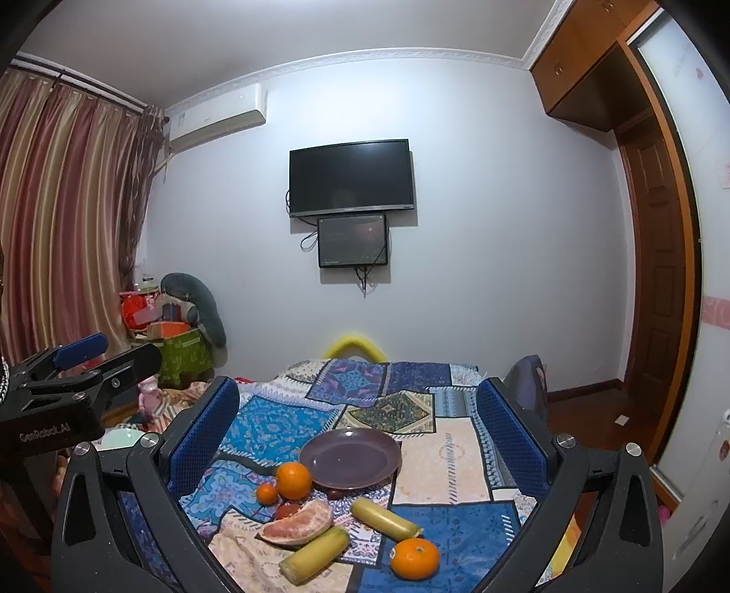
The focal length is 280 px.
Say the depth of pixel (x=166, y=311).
58.1 inches, roughly.
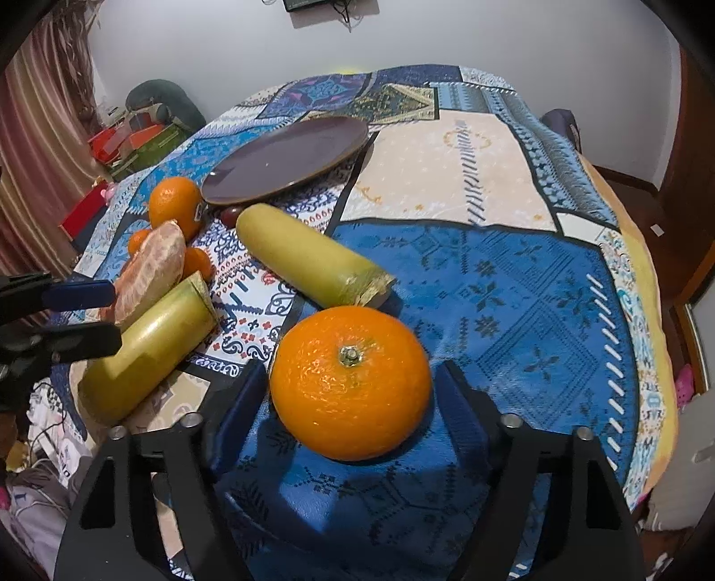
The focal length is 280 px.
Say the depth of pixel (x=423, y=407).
3.6 inches, roughly.
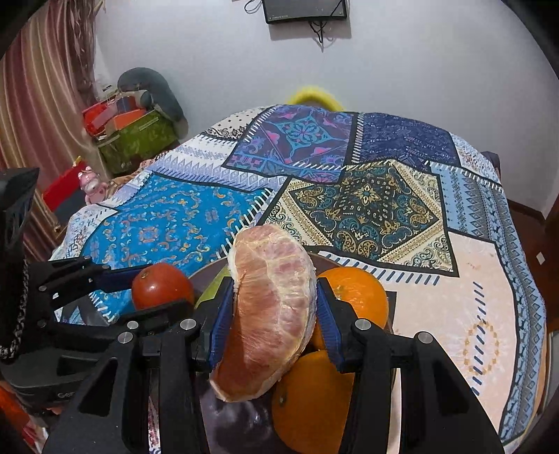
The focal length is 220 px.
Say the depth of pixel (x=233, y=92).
42.4 inches, roughly.
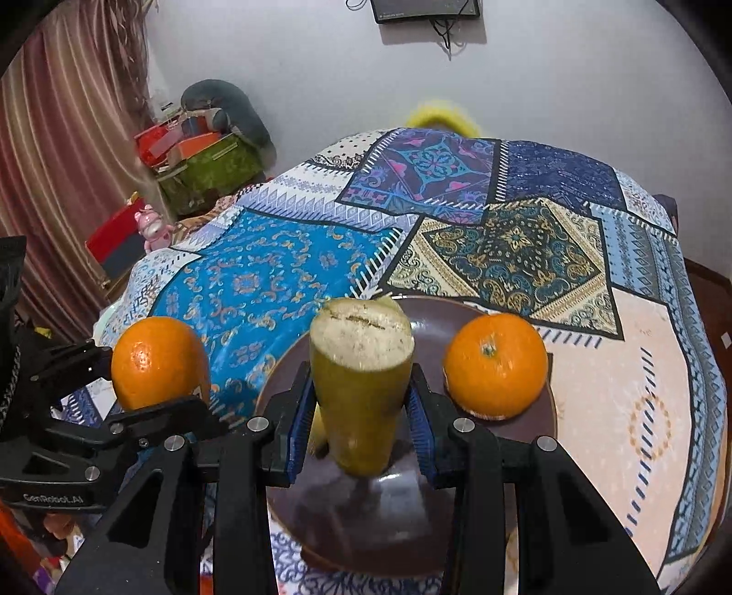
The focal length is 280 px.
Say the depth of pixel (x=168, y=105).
45.1 inches, roughly.
